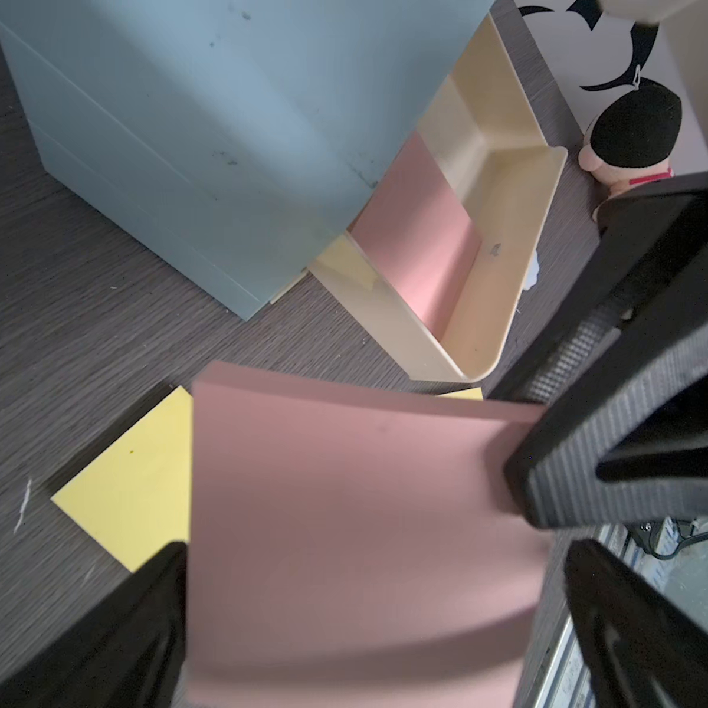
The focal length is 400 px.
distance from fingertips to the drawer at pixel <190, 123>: 5.3 inches
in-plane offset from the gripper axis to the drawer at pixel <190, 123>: left 2.3 inches, up 3.5 inches
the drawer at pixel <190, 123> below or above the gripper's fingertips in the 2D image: above
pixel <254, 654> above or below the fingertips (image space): below
